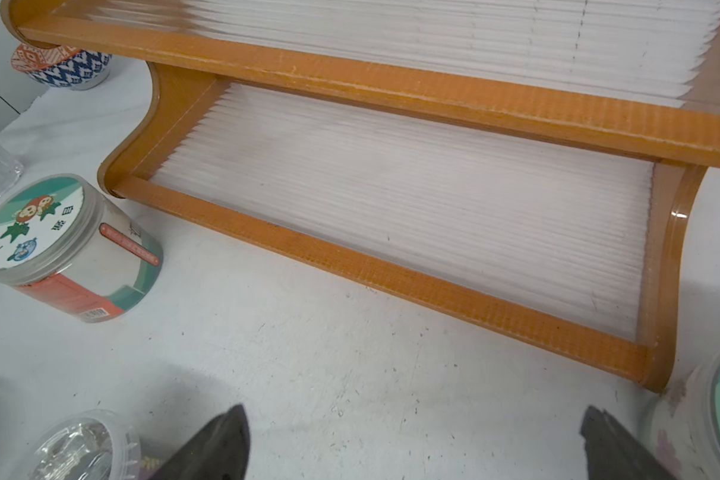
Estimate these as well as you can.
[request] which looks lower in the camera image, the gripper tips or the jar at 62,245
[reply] The gripper tips.
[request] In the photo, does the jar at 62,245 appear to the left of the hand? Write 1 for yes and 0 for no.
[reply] 1
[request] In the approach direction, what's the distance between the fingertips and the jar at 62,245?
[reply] 17.5 centimetres.
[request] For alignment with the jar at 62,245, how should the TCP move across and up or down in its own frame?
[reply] Left by 24.9 centimetres, then down by 6.0 centimetres.
